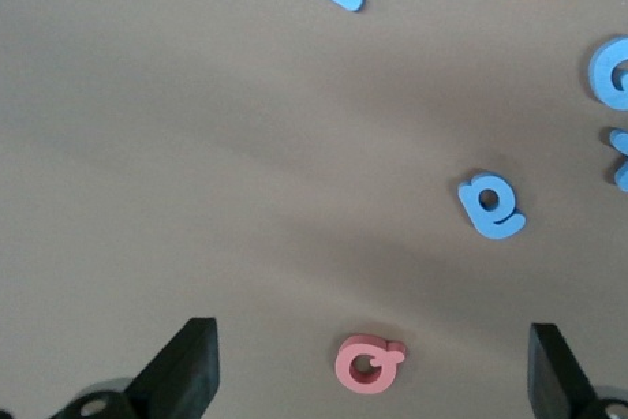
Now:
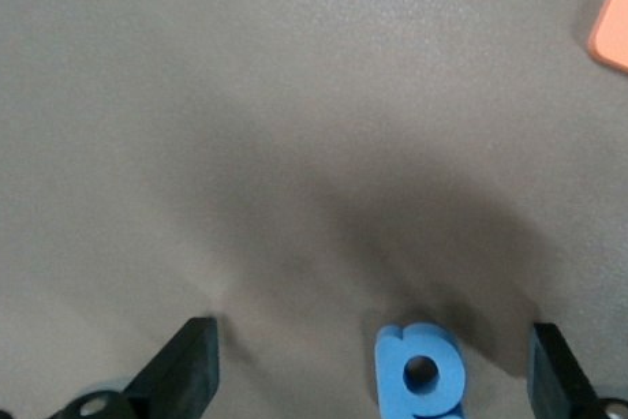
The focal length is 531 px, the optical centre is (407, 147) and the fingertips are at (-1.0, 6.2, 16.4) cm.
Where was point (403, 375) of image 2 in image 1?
[479, 203]
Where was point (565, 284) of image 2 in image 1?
[550, 121]
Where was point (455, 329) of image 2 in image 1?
[498, 170]
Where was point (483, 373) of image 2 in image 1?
[525, 187]
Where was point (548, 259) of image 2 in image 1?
[535, 111]
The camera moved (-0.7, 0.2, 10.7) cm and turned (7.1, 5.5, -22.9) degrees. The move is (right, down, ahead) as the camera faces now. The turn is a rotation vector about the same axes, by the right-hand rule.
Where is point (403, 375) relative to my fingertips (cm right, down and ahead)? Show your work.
Same point in image 1: (479, 203)
Lens distortion: small
Without the rotation = (479, 203) rotated by (-7.1, -5.5, 22.9) degrees = (389, 283)
Shift in y = 283 - 375 = -92 px
Pixels from centre = 283 - 147 = 136 px
Depth = (focal length * move down - pixels from centre * move ahead) / shift = (531 * 0.2 - 136 * 10.7) / (-92) = (106.2 - 1455.2) / (-92) = -1349 / (-92) = 14.7 cm
Right of the camera = (x - centre x) * depth / focal length = (403 - 407) * 14.7 / 531 = -0.1 cm
Down from the camera = (y - centre y) * depth / focal length = (375 - 147) * 14.7 / 531 = 6.3 cm
Offset = (right, down, depth) - fingertips = (-0.1, 6.3, 14.7) - (-1.0, 6.2, 16.4) = (0.9, 0.1, -1.7) cm
Between the fingers? yes
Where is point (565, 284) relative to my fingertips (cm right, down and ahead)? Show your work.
Same point in image 1: (550, 121)
Lens distortion: small
Without the rotation = (550, 121) rotated by (-7.1, -5.5, 22.9) degrees = (485, 232)
Shift in x = 485 - 565 = -80 px
Pixels from centre = 485 - 407 = 78 px
Depth = (focal length * move right - pixels from centre * move ahead) / shift = (531 * (-0.7) - 78 * 10.7) / (-80) = (-371.7 - 834.6) / (-80) = -1206.3 / (-80) = 15.1 cm
Right of the camera = (x - centre x) * depth / focal length = (565 - 407) * 15.1 / 531 = 4.5 cm
Down from the camera = (y - centre y) * depth / focal length = (284 - 147) * 15.1 / 531 = 3.9 cm
Offset = (right, down, depth) - fingertips = (4.5, 3.9, 15.1) - (-1.0, 6.2, 16.4) = (5.5, -2.3, -1.3) cm
Between the fingers? no
